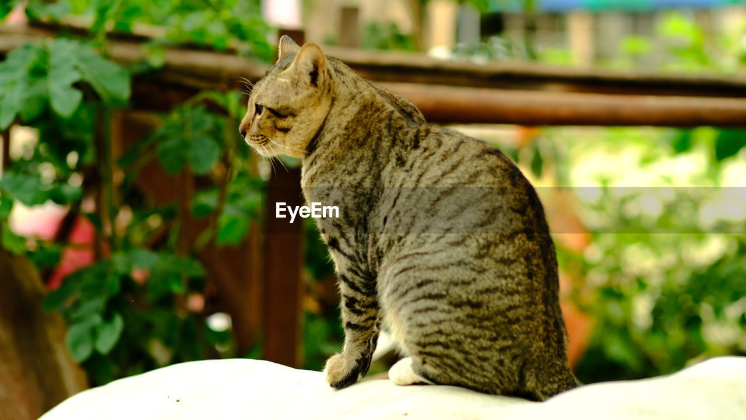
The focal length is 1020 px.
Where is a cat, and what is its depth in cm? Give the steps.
Pixel: (418, 234)
Opposite edges: (280, 39), (546, 398)
Size in pixels = √((546 - 280)² + (398 - 39)²) = 447 px
Actual size ≈ 45.0 cm
Distance from the camera = focal length · actual size / size in pixels = 1020 · 45.0 / 447 = 102.7 cm
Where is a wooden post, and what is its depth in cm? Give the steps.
Pixel: (282, 266)
Opposite edges: (280, 361), (289, 33)
Size in pixels = √((289 - 280)² + (361 - 33)²) = 328 px
Actual size ≈ 43.9 cm
Distance from the camera = focal length · actual size / size in pixels = 1020 · 43.9 / 328 = 136.5 cm
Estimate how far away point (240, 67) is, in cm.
134.1
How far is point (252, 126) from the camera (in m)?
1.04
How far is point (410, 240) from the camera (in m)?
1.02
